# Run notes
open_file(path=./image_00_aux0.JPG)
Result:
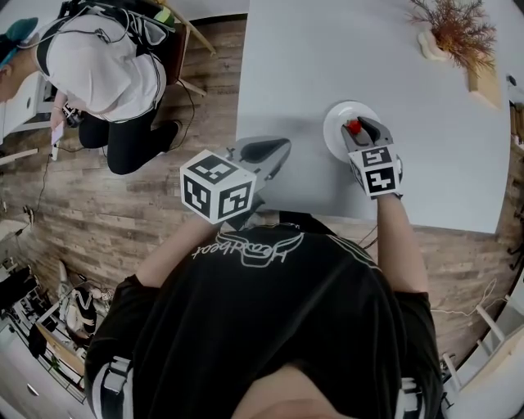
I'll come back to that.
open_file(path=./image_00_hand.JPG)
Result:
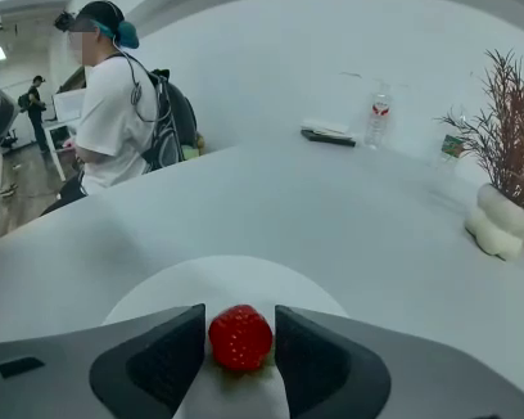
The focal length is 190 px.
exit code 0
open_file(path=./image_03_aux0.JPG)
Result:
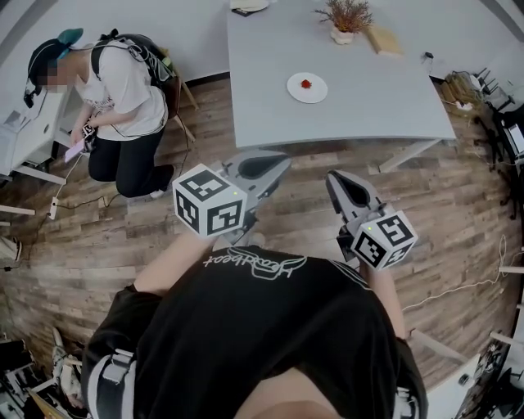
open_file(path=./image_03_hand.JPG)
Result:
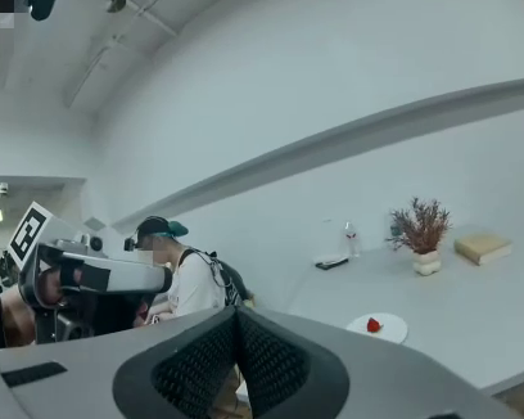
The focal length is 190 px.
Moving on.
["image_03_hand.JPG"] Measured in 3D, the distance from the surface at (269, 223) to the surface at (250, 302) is 0.524 metres.
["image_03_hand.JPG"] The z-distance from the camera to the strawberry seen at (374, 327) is 0.406 metres.
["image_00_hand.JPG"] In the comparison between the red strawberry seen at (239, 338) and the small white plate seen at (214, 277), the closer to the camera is the red strawberry.
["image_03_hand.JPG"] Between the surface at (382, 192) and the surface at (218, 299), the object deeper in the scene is the surface at (382, 192).
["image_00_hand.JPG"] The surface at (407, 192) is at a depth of 0.318 metres.
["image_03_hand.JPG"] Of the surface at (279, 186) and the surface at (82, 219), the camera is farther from the surface at (82, 219).
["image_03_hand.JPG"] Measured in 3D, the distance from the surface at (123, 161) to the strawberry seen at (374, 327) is 2.303 metres.
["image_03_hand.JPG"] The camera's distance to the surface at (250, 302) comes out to 1.078 metres.
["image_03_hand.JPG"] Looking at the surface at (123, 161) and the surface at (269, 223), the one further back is the surface at (123, 161).
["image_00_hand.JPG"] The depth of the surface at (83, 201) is 0.197 metres.
